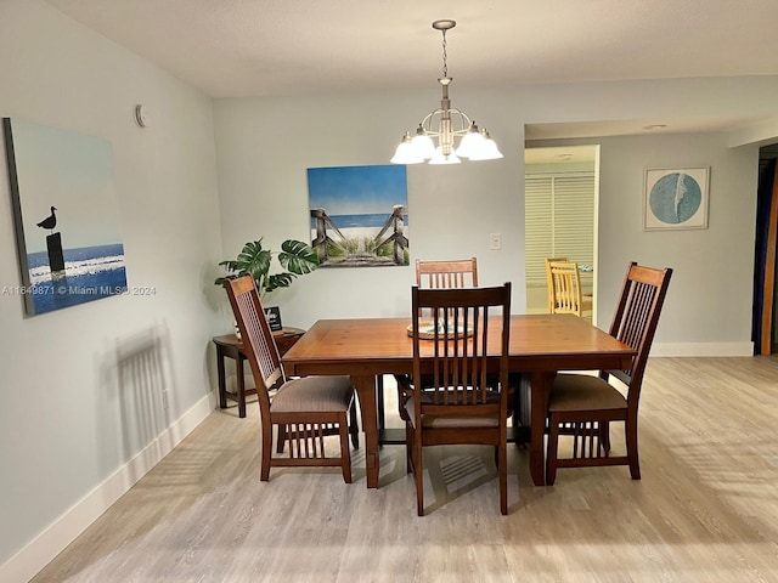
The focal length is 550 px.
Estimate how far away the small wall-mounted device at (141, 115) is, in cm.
295.3
